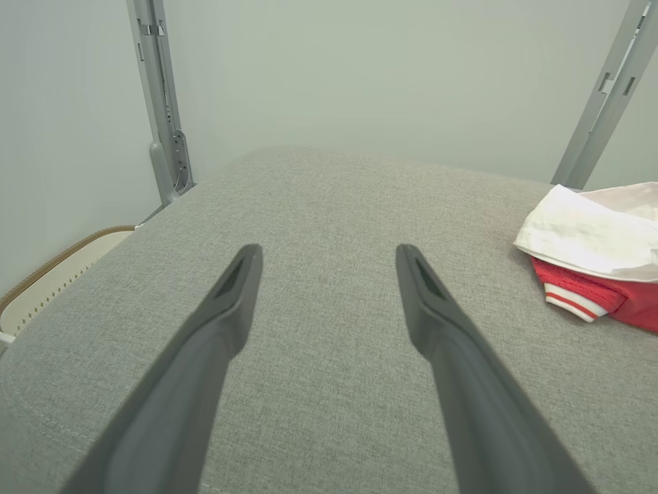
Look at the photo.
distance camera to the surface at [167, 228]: 13 inches.
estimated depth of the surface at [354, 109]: 31 inches.
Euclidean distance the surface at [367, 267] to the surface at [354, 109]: 24 inches.
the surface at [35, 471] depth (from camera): 8 inches.
